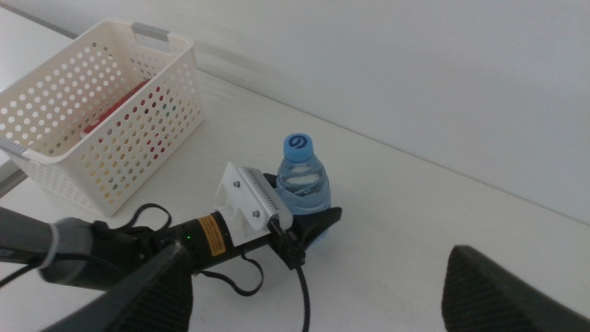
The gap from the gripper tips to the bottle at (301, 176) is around 13 in.
